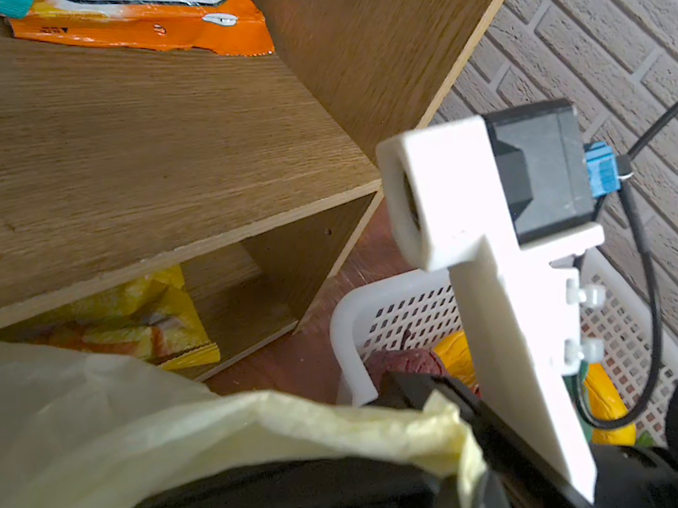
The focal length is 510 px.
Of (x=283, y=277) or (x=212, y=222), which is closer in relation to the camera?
(x=212, y=222)

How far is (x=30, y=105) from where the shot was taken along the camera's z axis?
10.29 inches

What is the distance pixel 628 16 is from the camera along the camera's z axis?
0.529 m

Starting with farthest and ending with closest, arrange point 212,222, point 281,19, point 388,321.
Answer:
point 388,321
point 281,19
point 212,222

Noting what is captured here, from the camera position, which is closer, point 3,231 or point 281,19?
point 3,231

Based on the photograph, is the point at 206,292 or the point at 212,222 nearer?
the point at 212,222

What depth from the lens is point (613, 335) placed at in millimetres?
513

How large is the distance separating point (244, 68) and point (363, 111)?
78mm

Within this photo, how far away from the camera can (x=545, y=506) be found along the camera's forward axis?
0.362ft

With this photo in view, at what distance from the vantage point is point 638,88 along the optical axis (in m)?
0.540

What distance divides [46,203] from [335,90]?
171mm

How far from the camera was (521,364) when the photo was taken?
0.119 meters

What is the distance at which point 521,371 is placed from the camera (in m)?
0.120

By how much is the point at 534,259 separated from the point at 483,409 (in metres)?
0.052

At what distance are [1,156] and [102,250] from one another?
2.11 inches

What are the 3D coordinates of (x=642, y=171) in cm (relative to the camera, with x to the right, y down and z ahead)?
(37.4, -9.3, 56.4)

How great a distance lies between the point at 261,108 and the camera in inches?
12.80

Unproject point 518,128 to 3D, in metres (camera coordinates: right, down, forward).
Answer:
(0.042, -0.027, 0.113)

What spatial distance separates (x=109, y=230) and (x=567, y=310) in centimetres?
18.6

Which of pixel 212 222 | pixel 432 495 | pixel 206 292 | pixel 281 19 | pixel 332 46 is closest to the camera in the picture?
pixel 432 495

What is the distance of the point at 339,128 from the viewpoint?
343 millimetres

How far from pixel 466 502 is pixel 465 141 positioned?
68mm

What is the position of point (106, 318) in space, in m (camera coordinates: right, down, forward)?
(-0.132, 0.034, 0.363)
